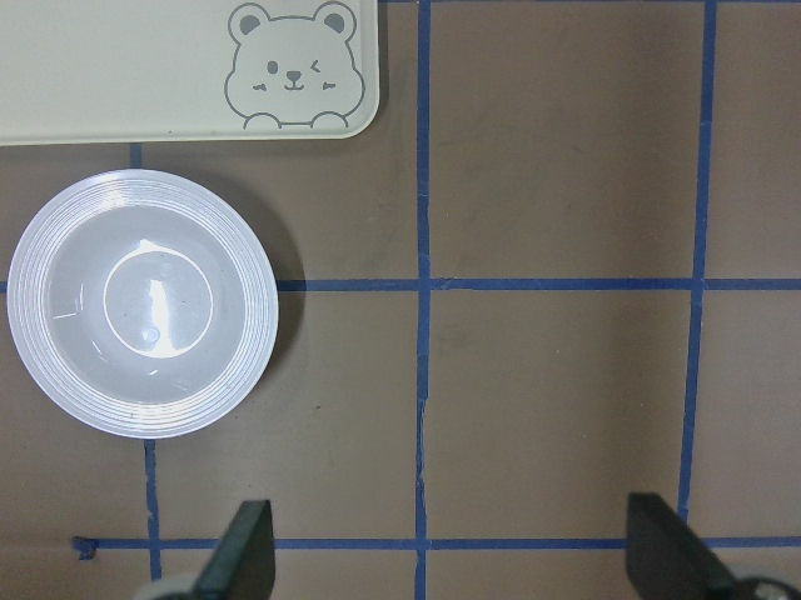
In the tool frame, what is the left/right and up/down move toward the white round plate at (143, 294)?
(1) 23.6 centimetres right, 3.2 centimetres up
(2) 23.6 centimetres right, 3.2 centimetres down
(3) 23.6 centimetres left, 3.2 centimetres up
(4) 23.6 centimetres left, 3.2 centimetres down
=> 3
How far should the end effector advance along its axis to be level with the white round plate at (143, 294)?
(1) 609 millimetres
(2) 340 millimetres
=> 2
